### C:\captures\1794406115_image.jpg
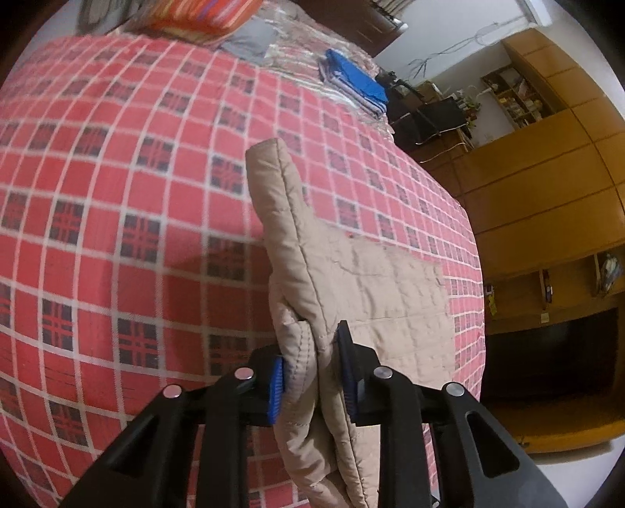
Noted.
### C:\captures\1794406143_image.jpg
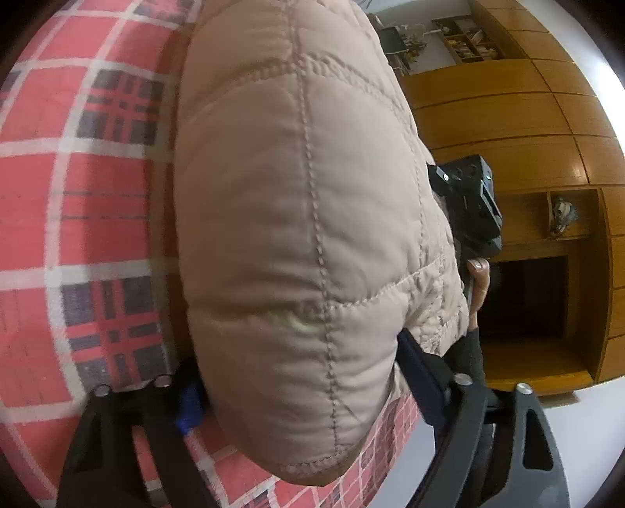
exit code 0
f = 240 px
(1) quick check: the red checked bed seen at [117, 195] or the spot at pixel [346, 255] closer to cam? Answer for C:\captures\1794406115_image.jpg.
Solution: Pretty sure it's the red checked bed seen at [117, 195].
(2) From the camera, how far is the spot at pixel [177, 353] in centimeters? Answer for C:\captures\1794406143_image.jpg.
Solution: Its depth is about 9.4 centimetres.
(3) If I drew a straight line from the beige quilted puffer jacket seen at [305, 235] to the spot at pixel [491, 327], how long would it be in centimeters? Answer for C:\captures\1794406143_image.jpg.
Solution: Estimated: 261.6 centimetres.
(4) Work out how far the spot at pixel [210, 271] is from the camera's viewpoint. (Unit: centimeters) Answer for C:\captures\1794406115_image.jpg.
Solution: 23.3 centimetres from the camera.
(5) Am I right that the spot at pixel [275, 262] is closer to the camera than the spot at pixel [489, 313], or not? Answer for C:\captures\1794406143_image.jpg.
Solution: Yes.
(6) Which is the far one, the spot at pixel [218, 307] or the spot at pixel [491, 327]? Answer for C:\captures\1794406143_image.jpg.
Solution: The spot at pixel [491, 327], by depth.
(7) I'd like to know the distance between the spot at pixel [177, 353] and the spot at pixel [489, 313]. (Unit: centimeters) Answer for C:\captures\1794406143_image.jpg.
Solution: Roughly 259.5 centimetres.
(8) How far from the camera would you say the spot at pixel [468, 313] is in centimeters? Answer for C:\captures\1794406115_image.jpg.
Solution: Its depth is about 59.5 centimetres.
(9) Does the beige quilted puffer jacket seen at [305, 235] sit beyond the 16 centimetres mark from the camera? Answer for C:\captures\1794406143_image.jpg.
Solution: No.
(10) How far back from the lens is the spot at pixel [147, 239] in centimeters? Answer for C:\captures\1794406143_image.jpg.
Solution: Looks like 8.8 centimetres.
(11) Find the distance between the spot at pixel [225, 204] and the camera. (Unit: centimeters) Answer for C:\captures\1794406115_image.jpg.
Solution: Roughly 26.2 centimetres.
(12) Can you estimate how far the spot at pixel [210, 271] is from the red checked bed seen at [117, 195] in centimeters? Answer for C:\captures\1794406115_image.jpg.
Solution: I'd say 14.0 centimetres.
